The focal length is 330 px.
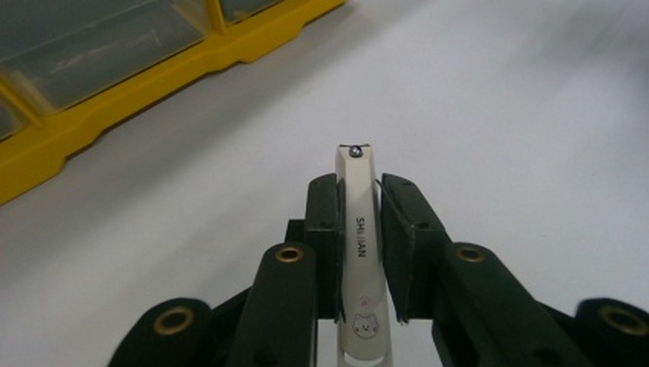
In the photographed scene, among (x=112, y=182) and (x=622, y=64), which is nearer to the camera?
(x=112, y=182)

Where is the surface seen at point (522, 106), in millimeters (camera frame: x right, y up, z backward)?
(142, 56, -237)

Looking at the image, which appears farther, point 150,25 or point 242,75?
point 242,75

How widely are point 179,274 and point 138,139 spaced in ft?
0.317

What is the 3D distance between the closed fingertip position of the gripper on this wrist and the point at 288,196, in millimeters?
85

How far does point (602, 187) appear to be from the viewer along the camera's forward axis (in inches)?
7.96

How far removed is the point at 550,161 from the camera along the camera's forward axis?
0.212 m

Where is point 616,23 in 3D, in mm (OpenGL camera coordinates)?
(258, 142, -293)

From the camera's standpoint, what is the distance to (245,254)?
0.173m

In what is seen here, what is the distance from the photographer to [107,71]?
0.193m

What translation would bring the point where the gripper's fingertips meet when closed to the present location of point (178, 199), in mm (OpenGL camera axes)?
(-93, -2, -75)

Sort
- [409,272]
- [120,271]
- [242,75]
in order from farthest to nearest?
[242,75]
[120,271]
[409,272]

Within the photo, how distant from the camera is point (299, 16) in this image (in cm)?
25.5

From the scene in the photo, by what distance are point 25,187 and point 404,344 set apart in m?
0.219

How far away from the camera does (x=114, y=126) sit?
0.704 ft

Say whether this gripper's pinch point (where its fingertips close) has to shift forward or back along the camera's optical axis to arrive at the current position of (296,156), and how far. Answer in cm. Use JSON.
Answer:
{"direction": "forward", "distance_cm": 9.4}

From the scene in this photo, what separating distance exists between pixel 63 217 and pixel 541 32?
14.80 inches

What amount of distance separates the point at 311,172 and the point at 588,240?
0.528ft

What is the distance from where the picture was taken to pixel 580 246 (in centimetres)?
18.2

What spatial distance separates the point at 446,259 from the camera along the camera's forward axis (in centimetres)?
6.9

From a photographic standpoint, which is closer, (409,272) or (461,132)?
(409,272)

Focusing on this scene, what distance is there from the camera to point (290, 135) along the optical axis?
0.709ft

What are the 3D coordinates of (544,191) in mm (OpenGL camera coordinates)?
(132, -5, -199)

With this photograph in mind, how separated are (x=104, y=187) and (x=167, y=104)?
0.069m

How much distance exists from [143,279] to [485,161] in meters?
0.208

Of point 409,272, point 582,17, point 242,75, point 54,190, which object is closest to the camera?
point 409,272

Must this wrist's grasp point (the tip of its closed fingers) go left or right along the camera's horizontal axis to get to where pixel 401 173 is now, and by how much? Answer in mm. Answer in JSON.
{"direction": "right", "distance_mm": 37}
